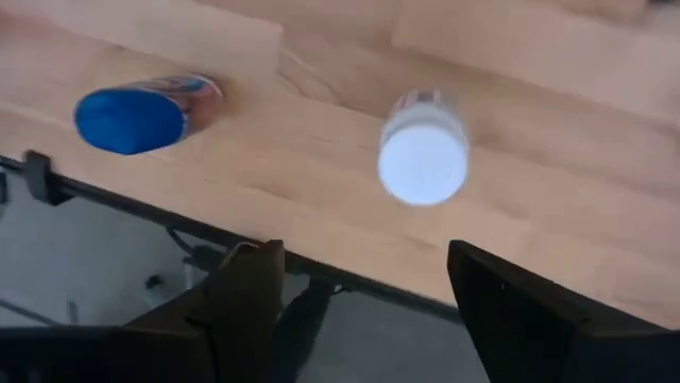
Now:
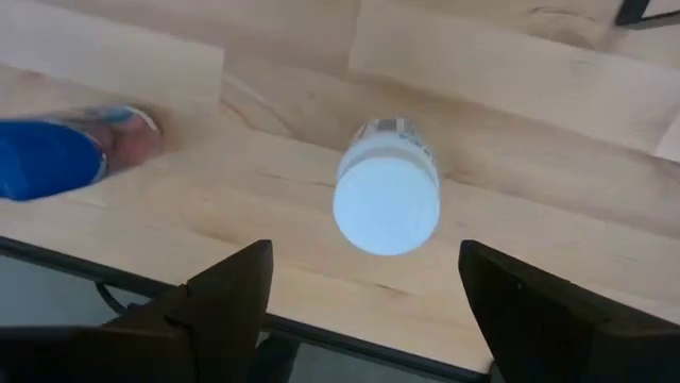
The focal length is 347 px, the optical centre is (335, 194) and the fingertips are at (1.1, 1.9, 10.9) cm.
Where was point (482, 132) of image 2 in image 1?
[512, 103]
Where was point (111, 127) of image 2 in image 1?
[189, 94]
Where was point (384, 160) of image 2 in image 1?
[421, 128]
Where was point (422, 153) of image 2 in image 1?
[454, 122]
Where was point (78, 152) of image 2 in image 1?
[168, 117]
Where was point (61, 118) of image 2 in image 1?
[152, 87]
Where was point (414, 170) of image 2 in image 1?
[447, 138]
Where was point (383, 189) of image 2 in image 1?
[420, 151]
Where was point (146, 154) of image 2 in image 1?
[213, 118]
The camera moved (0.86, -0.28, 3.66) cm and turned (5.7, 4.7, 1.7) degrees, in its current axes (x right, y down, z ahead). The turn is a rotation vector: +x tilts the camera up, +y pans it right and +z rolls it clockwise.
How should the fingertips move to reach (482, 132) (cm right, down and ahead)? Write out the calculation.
Match in image 1: (512, 103)
Lens distortion: small, but the point shifts too little to triangulate reliably
Depth by eye: about 21.2 cm
Right of the camera = (x - centre x) * depth / focal length = (482 - 335) * 21.2 / 347 = 9.0 cm
Down from the camera = (y - centre y) * depth / focal length = (132 - 194) * 21.2 / 347 = -3.8 cm
Offset = (right, down, depth) - fingertips = (9.0, -3.8, 21.2) - (1.1, 1.9, 10.9) = (7.9, -5.7, 10.3) cm
Would closing now pinch that exact spot? no
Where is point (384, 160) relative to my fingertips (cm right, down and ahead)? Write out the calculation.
Match in image 1: (421, 128)
Lens distortion: small
Without the rotation = (421, 128) rotated by (-5.7, -4.7, -1.7) degrees = (389, 162)
Disparity in x = 389 - 384 = 5 px, too small to triangulate
Depth by eye: about 13.5 cm
Right of the camera = (x - centre x) * depth / focal length = (384 - 335) * 13.5 / 347 = 1.9 cm
Down from the camera = (y - centre y) * depth / focal length = (160 - 194) * 13.5 / 347 = -1.3 cm
Offset = (right, down, depth) - fingertips = (1.9, -1.3, 13.5) - (1.1, 1.9, 10.9) = (0.8, -3.2, 2.6) cm
Would closing now pinch that exact spot? no
